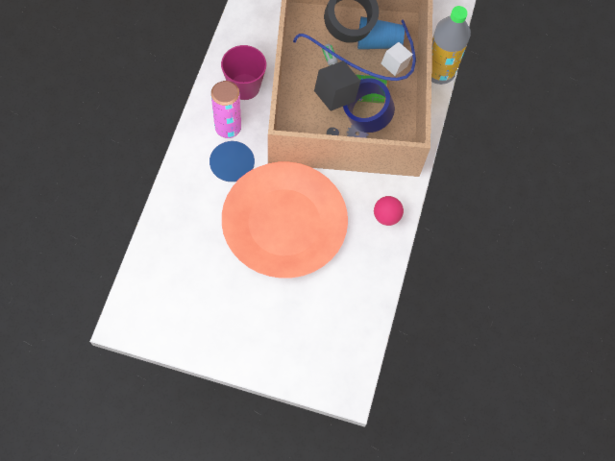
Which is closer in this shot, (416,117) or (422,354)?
(416,117)

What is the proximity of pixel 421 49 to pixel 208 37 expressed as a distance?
1.189 meters

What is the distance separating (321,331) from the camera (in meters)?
1.505

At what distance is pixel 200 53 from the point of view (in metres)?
2.683

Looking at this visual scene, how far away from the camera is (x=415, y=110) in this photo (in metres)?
1.688

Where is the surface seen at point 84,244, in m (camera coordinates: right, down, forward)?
(-0.651, 0.041, 2.414)

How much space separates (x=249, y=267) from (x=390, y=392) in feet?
3.021

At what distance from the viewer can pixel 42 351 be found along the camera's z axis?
2.290 m

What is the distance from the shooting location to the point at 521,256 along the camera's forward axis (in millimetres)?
2463

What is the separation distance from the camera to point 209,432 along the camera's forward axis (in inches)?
87.65

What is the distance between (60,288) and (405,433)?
1.052 metres

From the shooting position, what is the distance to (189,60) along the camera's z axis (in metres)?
2.670

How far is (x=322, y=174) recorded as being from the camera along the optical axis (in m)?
1.602

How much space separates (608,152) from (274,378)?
1.609 m

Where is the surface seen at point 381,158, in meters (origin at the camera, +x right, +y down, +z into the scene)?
(0.142, -0.136, 1.575)

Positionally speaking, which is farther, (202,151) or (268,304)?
(202,151)

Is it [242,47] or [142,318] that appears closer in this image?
[142,318]
